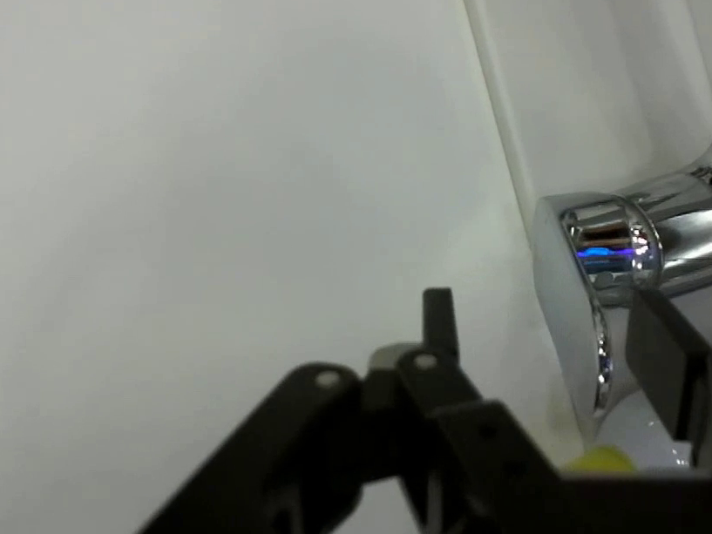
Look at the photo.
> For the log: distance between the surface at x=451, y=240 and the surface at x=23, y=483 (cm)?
21.3 cm.
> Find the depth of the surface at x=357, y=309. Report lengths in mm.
310 mm.
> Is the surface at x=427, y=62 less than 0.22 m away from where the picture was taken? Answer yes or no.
No.
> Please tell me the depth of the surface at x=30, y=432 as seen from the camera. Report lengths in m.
0.267 m.
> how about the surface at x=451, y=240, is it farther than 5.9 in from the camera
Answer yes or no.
Yes.
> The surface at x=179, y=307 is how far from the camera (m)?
0.287 m.
